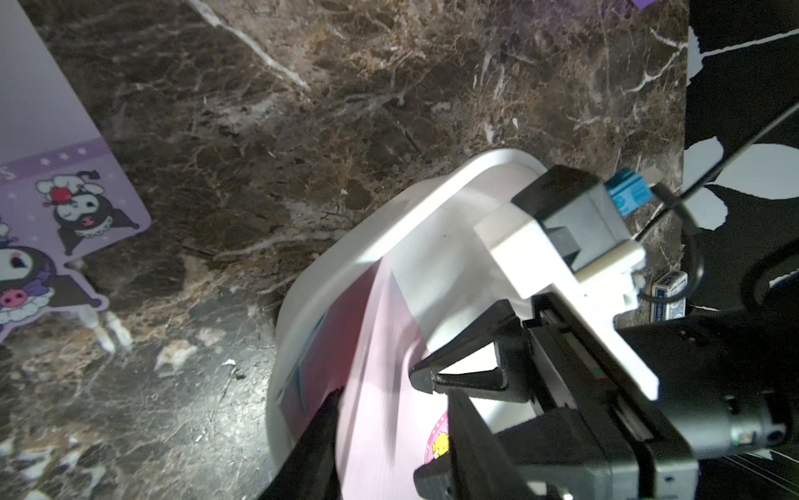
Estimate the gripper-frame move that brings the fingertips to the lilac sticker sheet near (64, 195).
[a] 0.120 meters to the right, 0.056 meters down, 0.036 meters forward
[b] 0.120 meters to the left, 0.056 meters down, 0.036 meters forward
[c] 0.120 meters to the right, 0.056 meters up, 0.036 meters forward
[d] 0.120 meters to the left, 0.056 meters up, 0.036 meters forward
d
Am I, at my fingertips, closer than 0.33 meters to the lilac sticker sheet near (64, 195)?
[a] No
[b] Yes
b
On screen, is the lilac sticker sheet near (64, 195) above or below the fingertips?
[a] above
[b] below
a
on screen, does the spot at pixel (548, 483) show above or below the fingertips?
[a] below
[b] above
a
